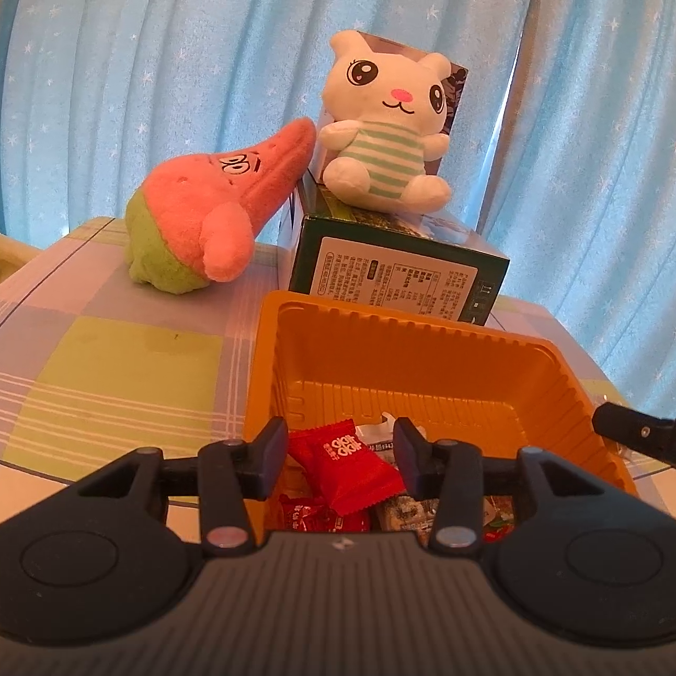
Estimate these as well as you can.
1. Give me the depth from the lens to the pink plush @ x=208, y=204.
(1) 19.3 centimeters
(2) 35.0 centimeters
2
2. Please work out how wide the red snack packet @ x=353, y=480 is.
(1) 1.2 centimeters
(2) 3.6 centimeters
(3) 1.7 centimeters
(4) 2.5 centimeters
2
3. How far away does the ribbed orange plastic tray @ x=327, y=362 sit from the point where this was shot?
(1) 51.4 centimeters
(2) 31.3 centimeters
2
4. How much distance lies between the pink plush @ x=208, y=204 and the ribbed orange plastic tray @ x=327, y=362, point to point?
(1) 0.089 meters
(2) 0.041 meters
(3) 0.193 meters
3
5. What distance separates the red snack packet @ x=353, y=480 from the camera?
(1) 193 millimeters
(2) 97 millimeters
1
